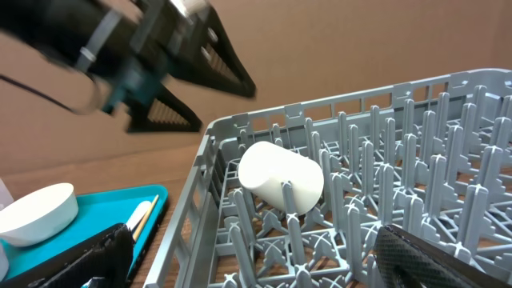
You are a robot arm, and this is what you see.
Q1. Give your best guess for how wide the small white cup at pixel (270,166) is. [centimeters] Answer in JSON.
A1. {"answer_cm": 6.4}

